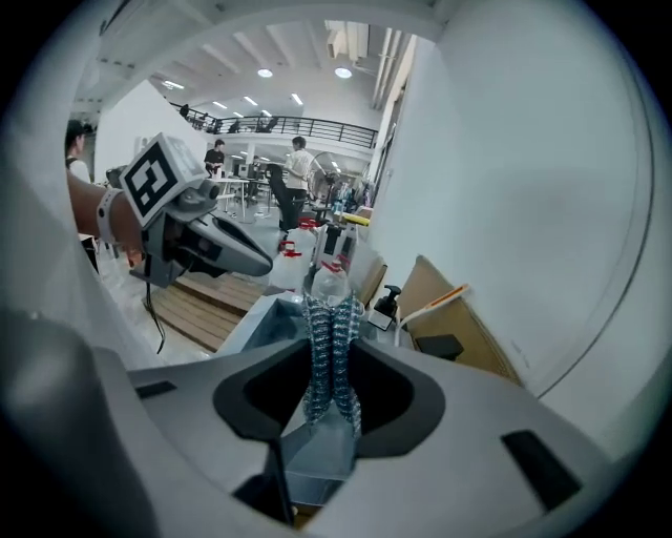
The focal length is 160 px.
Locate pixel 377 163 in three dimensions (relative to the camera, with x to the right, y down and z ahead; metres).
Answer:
(1.292, -3.231, 4.420)

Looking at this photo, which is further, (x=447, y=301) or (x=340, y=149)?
(x=340, y=149)

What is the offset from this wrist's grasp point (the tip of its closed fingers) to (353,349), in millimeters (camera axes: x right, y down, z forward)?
(18, 0, -13)

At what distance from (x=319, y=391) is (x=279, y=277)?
1041 millimetres

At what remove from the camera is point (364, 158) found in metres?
4.841

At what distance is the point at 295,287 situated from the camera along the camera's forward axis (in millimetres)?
1106

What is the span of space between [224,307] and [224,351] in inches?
48.19

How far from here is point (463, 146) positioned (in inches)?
16.20

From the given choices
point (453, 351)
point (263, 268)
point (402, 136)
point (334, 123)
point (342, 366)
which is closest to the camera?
point (342, 366)

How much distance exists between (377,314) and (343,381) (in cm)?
38.9

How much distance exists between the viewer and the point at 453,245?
43.4cm

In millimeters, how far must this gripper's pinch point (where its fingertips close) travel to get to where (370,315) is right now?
406

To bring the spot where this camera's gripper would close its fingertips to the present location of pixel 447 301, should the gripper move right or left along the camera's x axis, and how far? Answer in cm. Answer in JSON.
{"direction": "right", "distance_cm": 29.4}

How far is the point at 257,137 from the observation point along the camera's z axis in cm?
459.3

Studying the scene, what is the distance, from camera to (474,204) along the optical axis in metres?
0.361

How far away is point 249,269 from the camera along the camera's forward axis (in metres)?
0.171

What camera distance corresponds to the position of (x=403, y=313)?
2.017ft

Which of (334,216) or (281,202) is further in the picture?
(334,216)

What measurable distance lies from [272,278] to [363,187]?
4.127 m

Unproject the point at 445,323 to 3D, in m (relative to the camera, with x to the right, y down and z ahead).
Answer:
(0.291, 0.153, 0.360)

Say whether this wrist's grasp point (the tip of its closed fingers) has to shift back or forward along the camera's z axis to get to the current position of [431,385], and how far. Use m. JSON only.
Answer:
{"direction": "back", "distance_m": 0.056}

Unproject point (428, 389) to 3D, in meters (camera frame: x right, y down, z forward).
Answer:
(0.037, 0.050, 0.049)

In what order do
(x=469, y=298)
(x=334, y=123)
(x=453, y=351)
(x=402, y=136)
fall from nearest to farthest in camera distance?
(x=453, y=351) → (x=469, y=298) → (x=402, y=136) → (x=334, y=123)

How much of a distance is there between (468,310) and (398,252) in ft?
2.090

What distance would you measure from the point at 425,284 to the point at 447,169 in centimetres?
48.5

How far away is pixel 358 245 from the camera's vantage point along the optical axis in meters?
1.315

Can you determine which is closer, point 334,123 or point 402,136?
point 402,136
